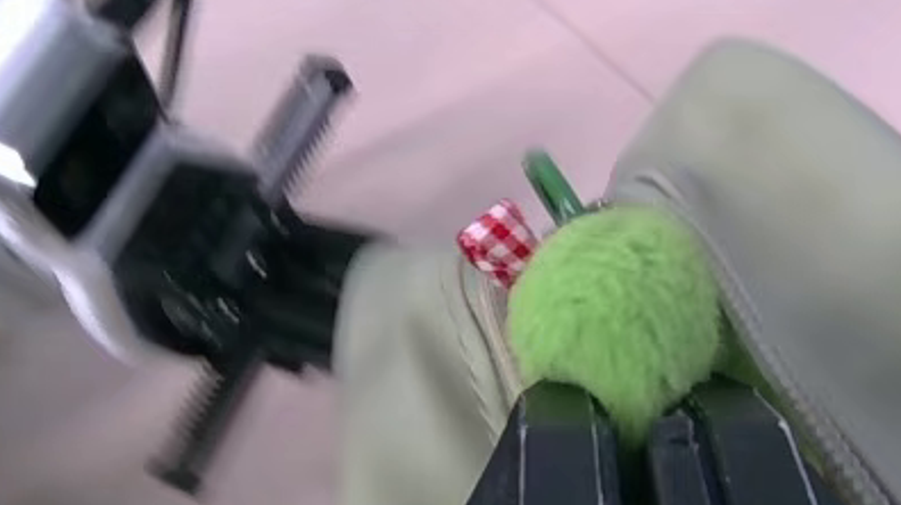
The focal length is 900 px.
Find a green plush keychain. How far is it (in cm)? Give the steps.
Location: (615, 308)
Opposite edges: (527, 269), (718, 360)
Span in the image = √((718 - 527)² + (360 - 269)²) = 212 px
Physical span ≈ 2.2 cm
Distance from the camera = focal length × physical span / span in the image = 900 × 2.2 / 212 = 9.3 cm
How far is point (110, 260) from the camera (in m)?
0.21
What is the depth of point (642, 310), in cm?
8.8
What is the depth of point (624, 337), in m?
0.09
